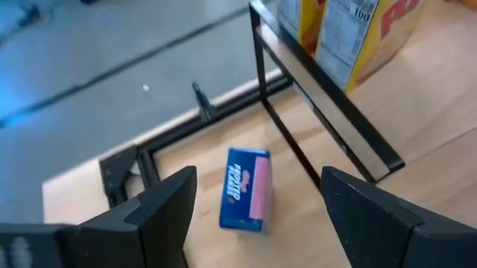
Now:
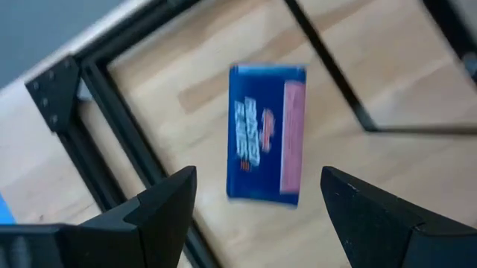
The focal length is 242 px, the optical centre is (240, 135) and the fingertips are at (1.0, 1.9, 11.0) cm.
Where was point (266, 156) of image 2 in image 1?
[243, 195]
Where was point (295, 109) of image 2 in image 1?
[261, 172]
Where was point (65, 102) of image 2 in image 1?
[121, 174]
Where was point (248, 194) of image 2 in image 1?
[232, 217]
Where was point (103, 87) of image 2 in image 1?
[148, 167]
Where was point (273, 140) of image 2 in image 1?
[248, 186]
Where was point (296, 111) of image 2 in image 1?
[261, 172]
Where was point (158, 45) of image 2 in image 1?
[189, 145]
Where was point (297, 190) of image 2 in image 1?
[260, 217]
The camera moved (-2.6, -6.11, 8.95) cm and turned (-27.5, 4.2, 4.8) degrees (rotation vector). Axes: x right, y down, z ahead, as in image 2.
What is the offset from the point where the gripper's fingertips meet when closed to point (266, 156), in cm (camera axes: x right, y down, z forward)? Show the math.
Same point in image 1: (243, 195)
Lens distortion: small
Corrected for the turn = (243, 195) rotated by (27.5, -4.2, -4.8) degrees = (225, 77)
Disparity in y = 77 - 156 = -79 px
Pixels from centre = 77 - 135 = -58 px
Depth = (focal length * move down - pixels from centre * move ahead) / disparity = (242 * (-6.11) - (-58) * 8.95) / (-79) = (-1478.62 - (-519.1)) / (-79) = -959.52 / (-79) = 12.1 cm
Right of the camera = (x - centre x) * depth / focal length = (266 - 240) * 12.1 / 242 = 1.3 cm
Down from the camera = (y - centre y) * depth / focal length = (156 - 135) * 12.1 / 242 = 1.1 cm
From the fingertips = (right, down, depth) - fingertips = (1.3, 1.1, 12.1) - (1.0, 1.9, 11.0) = (0.3, -0.8, 1.1) cm
Would the fingertips close on that exact spot? maybe
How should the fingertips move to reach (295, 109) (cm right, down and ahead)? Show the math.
Same point in image 1: (261, 172)
Lens distortion: small
Corrected for the turn = (261, 172) rotated by (27.5, -4.2, -4.8) degrees = (241, 52)
Disparity in y = 52 - 109 = -57 px
Pixels from centre = 52 - 135 = -83 px
Depth = (focal length * move down - pixels from centre * move ahead) / disparity = (242 * (-6.11) - (-83) * 8.95) / (-57) = (-1478.62 - (-742.85)) / (-57) = -735.77 / (-57) = 12.9 cm
Right of the camera = (x - centre x) * depth / focal length = (295 - 240) * 12.9 / 242 = 2.9 cm
Down from the camera = (y - centre y) * depth / focal length = (109 - 135) * 12.9 / 242 = -1.4 cm
From the fingertips = (right, down, depth) - fingertips = (2.9, -1.4, 12.9) - (1.0, 1.9, 11.0) = (1.9, -3.3, 1.9) cm
Would the fingertips close on that exact spot? no
